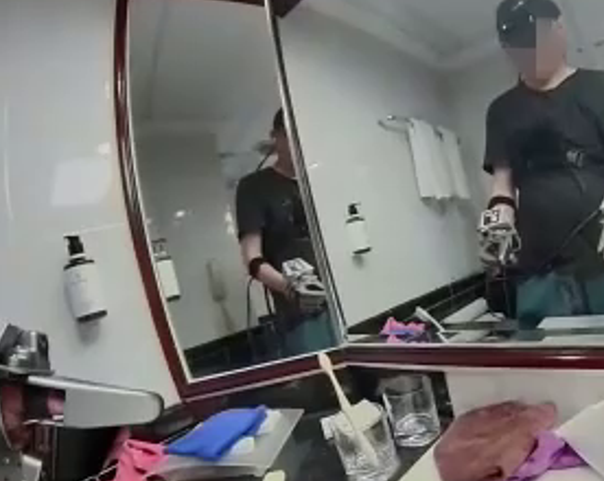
distance from the spot at pixel 602,348 to the white toothbrush at pixel 342,396 = 35.4 centimetres
depth of the white toothbrush at pixel 342,396 = 43.0 centimetres
further back: the spot at pixel 257,455 or the spot at pixel 449,232 = the spot at pixel 449,232
true distance the spot at pixel 368,151 to the spot at pixel 546,353 = 108.9 centimetres
which farther the spot at pixel 333,359 vs the spot at pixel 602,348 = the spot at pixel 333,359
farthest of the spot at pixel 414,151 and the spot at pixel 546,353 = the spot at pixel 414,151
estimated depth of the spot at pixel 368,151 = 129.2 centimetres
